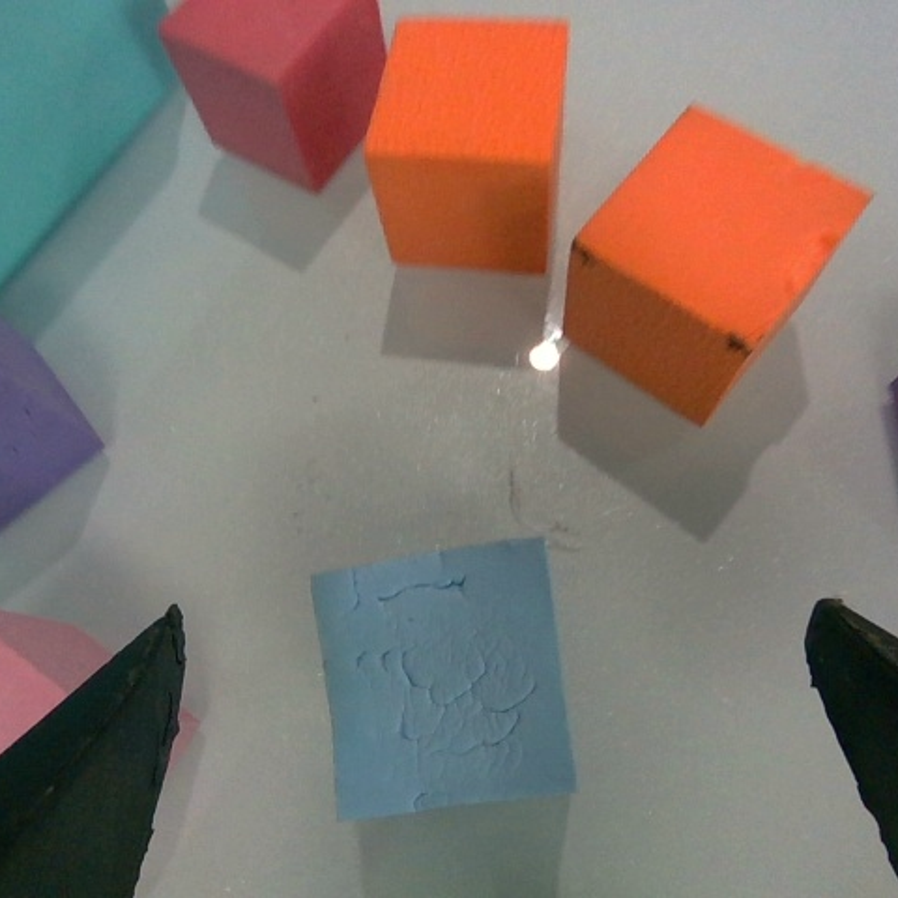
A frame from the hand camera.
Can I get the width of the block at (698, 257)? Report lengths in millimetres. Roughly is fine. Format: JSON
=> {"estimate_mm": 61}
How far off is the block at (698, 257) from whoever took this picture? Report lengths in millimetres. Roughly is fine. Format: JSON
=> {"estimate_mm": 210}
